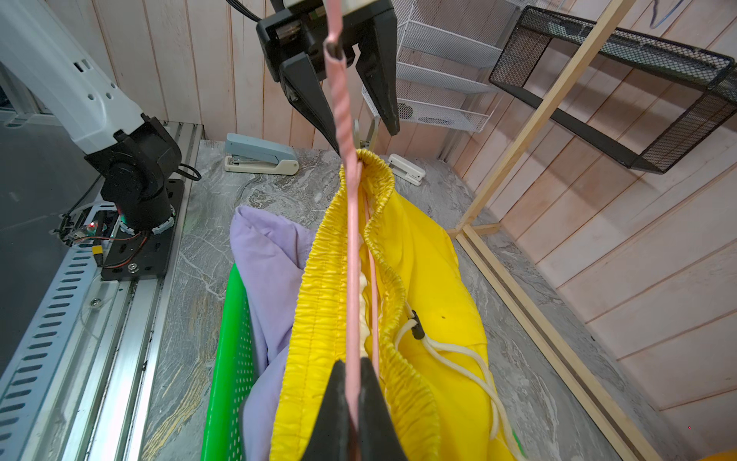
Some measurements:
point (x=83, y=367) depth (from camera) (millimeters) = 278
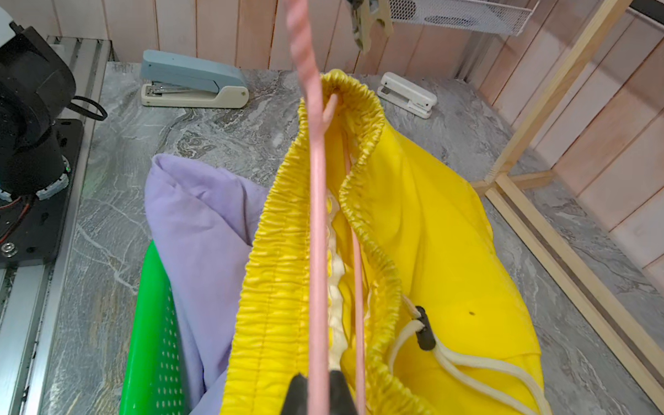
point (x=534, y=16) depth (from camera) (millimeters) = 696
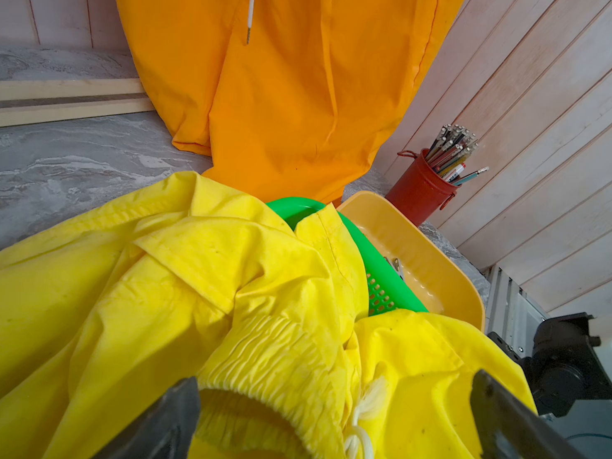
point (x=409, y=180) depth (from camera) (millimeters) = 499
